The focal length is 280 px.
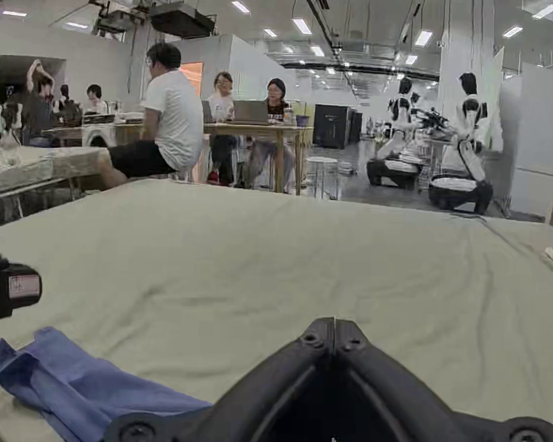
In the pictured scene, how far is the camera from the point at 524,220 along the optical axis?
220.4 centimetres

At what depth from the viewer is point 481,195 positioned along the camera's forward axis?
234.1cm

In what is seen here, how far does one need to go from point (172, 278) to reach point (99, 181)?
6.443 feet

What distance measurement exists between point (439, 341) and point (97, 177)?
7.736 ft

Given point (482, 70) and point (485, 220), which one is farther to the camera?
point (482, 70)

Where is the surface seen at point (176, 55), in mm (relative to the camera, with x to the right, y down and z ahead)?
(-719, -1067, 1619)

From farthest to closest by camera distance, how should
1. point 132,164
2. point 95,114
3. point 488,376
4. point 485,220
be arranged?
point 95,114 → point 132,164 → point 485,220 → point 488,376

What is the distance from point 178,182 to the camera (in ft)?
4.377

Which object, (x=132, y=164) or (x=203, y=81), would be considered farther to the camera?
(x=203, y=81)

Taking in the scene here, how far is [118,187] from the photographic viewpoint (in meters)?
1.233

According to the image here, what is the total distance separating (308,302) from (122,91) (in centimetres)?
816.5

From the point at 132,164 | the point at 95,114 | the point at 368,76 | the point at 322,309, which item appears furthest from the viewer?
the point at 368,76

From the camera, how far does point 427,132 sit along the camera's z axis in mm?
3246

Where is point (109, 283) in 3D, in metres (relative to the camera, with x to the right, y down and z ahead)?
(-0.342, 0.128, 0.508)

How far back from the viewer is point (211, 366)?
0.347 metres

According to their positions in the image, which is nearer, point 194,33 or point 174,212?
point 174,212

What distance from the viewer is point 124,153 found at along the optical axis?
153.7 cm

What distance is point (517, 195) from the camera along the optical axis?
2.263 meters

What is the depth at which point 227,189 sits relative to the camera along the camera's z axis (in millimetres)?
1249

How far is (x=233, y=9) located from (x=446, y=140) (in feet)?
23.339

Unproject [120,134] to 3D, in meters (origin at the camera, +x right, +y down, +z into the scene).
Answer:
(-1.487, -0.746, 2.334)

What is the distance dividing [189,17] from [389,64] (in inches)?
224.95

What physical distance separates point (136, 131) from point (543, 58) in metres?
8.808
